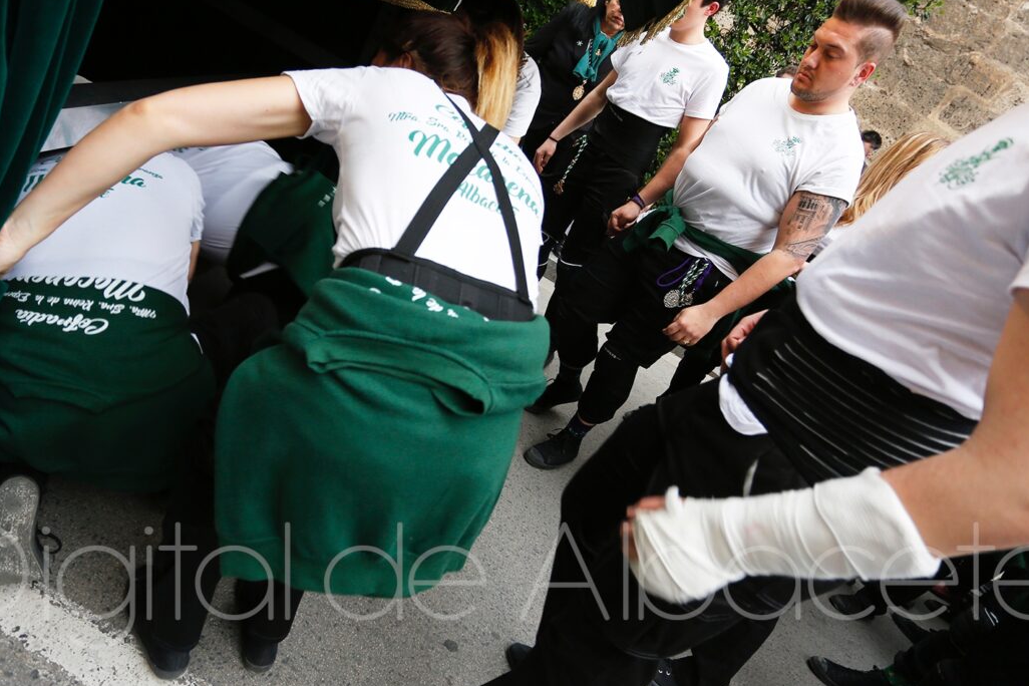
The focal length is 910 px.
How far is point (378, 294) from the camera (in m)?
1.450
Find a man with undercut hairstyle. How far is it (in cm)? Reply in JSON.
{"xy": [720, 221], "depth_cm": 271.7}
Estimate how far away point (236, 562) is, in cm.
162.1
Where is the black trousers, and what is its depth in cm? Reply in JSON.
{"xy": [198, 480], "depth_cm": 183.5}
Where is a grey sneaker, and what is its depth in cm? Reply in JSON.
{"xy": [12, 535], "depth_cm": 188.0}
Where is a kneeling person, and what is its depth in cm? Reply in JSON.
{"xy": [94, 350], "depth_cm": 185.5}
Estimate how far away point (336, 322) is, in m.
1.465
